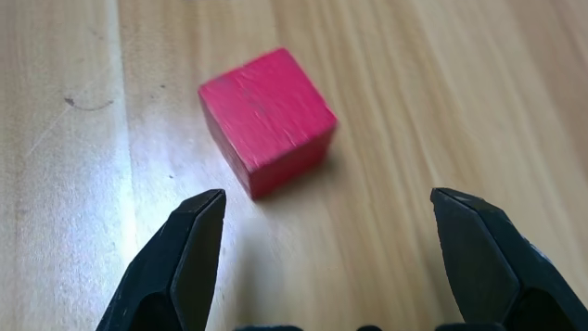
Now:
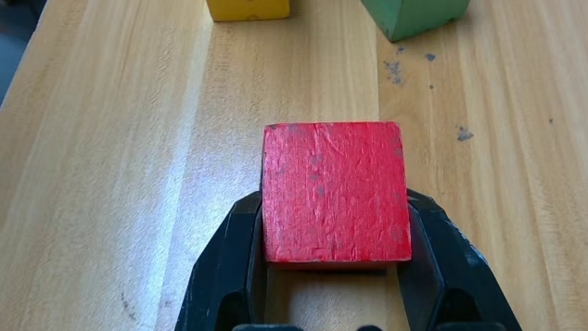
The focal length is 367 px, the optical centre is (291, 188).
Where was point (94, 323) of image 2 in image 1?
[75, 42]
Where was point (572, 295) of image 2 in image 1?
out of view
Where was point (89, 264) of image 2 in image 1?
[59, 12]
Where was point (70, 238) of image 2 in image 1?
[37, 0]
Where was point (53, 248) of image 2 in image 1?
[26, 7]
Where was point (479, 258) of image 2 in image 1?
on the gripper
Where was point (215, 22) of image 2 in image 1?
out of view
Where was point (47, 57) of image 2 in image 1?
out of view
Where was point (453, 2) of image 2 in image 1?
out of view
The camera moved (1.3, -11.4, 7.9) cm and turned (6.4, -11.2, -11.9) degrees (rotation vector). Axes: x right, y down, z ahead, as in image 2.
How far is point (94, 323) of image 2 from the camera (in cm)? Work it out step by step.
Same point in image 1: (75, 42)
Lens distortion: small
Corrected for the turn = (75, 42) rotated by (-6.4, 11.2, 11.9) degrees = (194, 68)
Parallax in y = 68 - 323 = -255 px
Pixels from centre = 68 - 188 = -120 px
Depth = (focal length * move down - pixels from centre * move ahead) / parallax = (367 * (-11.4) - (-120) * 7.9) / (-255) = (-4183.8 - (-948)) / (-255) = -3235.8 / (-255) = 12.7 cm
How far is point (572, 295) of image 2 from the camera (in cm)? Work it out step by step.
Same point in image 1: out of view, so can't triangulate
Depth ≈ 12.5 cm
